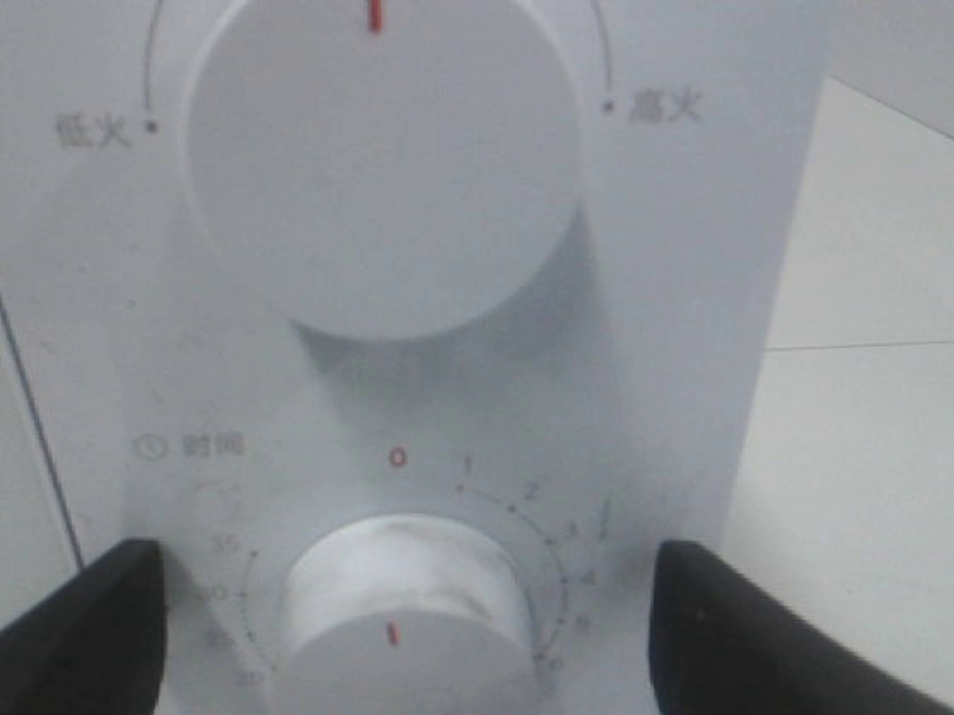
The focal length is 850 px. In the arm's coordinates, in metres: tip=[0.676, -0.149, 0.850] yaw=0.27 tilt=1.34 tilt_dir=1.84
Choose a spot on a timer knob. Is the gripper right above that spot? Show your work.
Timer knob: pixel (408, 635)
Where the gripper would land: (410, 598)
Offset right in the picture ≈ -0.001 m
Offset up in the picture ≈ -0.010 m
Picture right, in the arm's axes = (cos(yaw), sin(yaw)) = (cos(0.27), sin(0.27)) = (0.964, 0.267)
Picture up, in the arm's axes = (-sin(yaw), cos(yaw)) = (-0.267, 0.964)
Move = offset right * picture right + offset up * picture up = -0.001 * (0.964, 0.267) + (-0.010) * (-0.267, 0.964) = (0.002, -0.010) m
Target = tip + move = (0.676, -0.149) + (0.002, -0.010) = (0.678, -0.159) m
Length of the move = sqrt(0.002^2 + (-0.010)^2) = 0.010 m
Lined up (within 0.02 m)? 0.010 < 0.02, so yes
